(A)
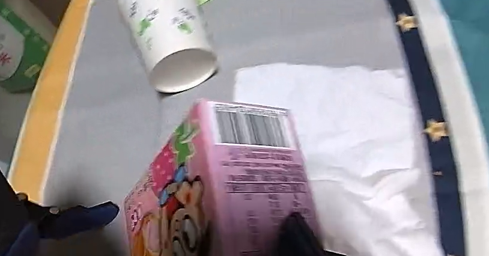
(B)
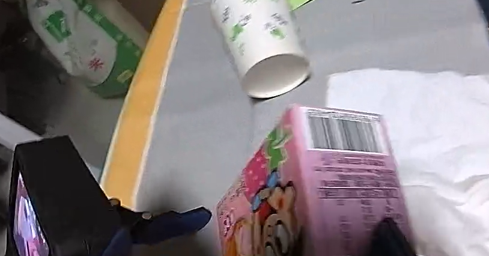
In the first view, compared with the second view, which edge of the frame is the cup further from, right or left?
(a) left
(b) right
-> (b) right
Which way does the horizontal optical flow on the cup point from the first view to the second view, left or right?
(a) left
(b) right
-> (b) right
